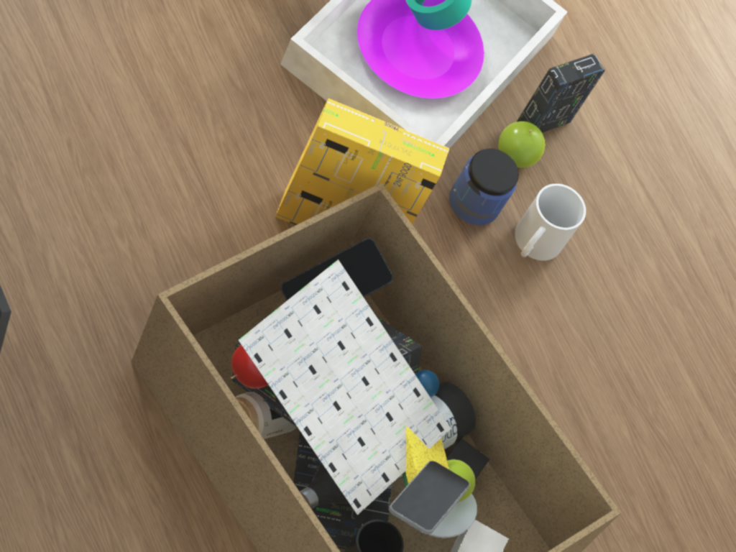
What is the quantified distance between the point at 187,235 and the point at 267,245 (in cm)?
26.5

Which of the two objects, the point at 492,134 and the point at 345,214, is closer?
the point at 345,214

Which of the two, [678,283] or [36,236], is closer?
[36,236]

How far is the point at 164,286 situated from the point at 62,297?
6.21 inches

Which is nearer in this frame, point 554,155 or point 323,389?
point 323,389

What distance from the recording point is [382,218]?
3089mm

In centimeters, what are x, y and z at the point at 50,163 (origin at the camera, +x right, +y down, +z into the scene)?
(-48.9, -17.3, 318.6)

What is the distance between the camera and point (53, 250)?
10.229 feet

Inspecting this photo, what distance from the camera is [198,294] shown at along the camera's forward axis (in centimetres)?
295.6

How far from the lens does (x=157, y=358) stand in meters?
2.981

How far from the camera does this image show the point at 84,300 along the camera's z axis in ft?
10.146

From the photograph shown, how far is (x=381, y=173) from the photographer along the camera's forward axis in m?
3.069

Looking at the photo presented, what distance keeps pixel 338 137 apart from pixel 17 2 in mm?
634

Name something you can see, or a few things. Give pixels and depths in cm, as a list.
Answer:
- mug [550, 222]: 338.0 cm
- plate [419, 50]: 346.8 cm

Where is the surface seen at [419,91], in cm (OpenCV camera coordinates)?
(8.5, -30.4, 341.3)

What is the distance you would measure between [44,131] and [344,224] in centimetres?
50.3

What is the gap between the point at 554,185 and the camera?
129.58 inches

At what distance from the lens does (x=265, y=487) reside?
9.388 ft
